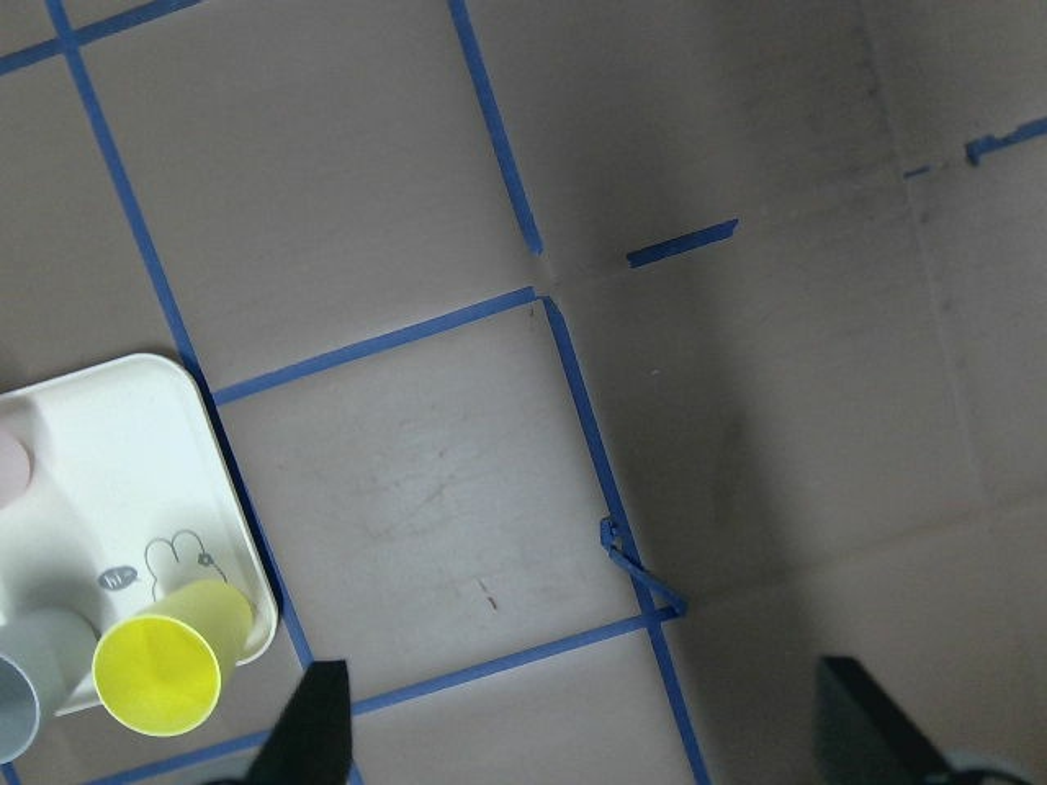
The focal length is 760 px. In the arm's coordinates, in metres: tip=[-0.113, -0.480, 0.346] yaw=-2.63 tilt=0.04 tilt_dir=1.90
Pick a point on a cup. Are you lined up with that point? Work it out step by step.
Cup: pixel (166, 661)
Spot straight below the gripper: (550, 405)
Offset right in the image ≈ -0.246 m
Offset up in the image ≈ -0.153 m
Image right, in the arm's axes = (cos(yaw), sin(yaw)) = (cos(-2.63), sin(-2.63)) = (-0.872, -0.490)
Image up, in the arm's axes = (-sin(yaw), cos(yaw)) = (0.490, -0.872)
Move = offset right · image right + offset up · image up = -0.246 · (-0.872, -0.490) + (-0.153) · (0.490, -0.872) = (0.140, 0.254) m
Target = tip + move = (-0.113, -0.480) + (0.140, 0.254) = (0.027, -0.226) m
Length of the move = √(0.140² + 0.254²) = 0.290 m
Lined up (within 0.02 m)? 0.290 ≥ 0.02, so no
